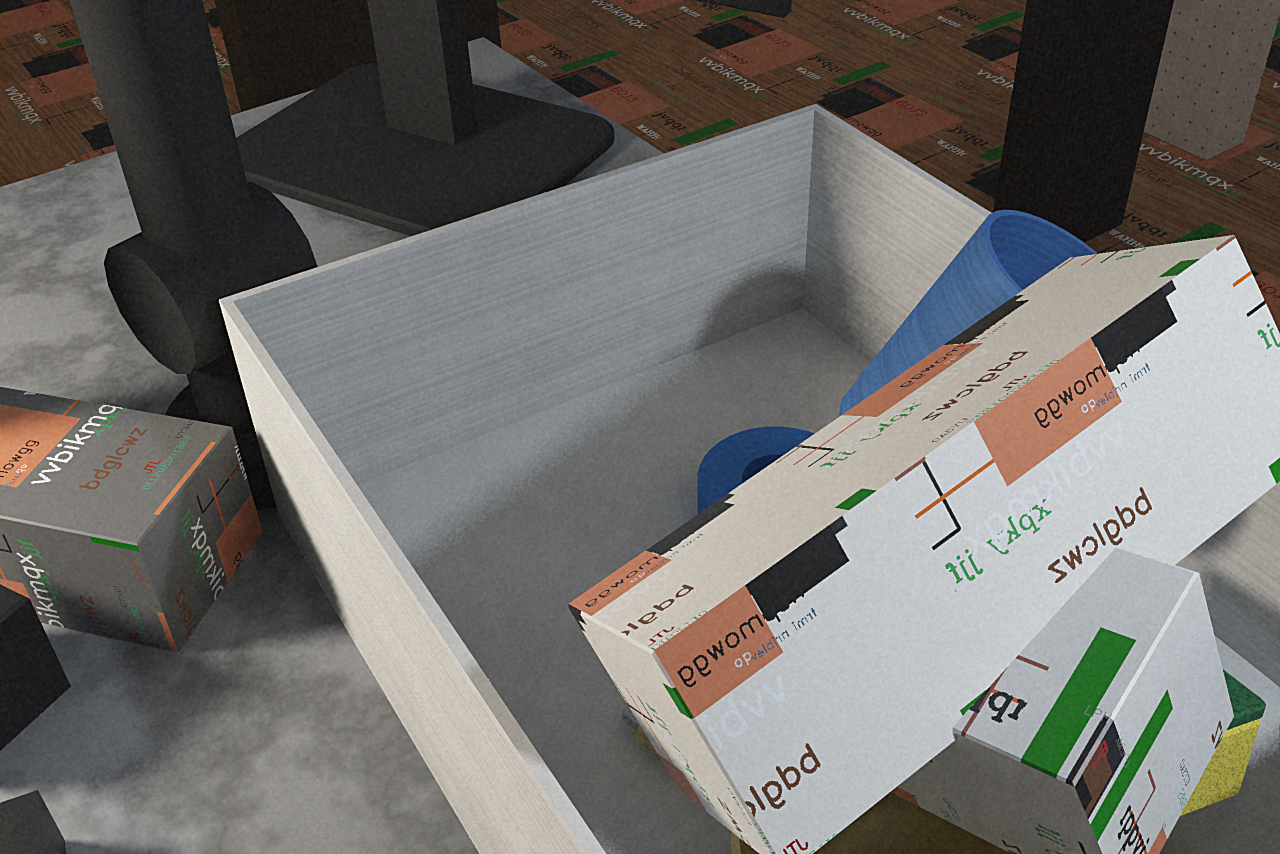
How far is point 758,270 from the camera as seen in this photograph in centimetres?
69.4

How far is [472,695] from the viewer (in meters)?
0.395

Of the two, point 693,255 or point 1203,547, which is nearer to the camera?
point 1203,547

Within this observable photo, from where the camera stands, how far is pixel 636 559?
396 millimetres

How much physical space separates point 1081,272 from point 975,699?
0.148 meters

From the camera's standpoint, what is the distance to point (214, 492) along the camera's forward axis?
1.853 ft

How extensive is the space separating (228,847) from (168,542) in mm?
124

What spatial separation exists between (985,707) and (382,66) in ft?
2.111

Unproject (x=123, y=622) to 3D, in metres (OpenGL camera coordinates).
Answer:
(-0.213, -0.080, -0.554)

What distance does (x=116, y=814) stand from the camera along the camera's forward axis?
49.9 cm

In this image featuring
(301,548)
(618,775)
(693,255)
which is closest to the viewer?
(618,775)

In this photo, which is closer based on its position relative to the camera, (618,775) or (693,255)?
(618,775)

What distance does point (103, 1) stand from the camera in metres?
0.480

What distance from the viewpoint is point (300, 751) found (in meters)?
0.518

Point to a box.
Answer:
(940, 535)

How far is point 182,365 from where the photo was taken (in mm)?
571

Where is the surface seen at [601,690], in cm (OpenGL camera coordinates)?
(-1.5, -10.4, -53.3)

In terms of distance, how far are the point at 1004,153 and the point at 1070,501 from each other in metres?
1.675
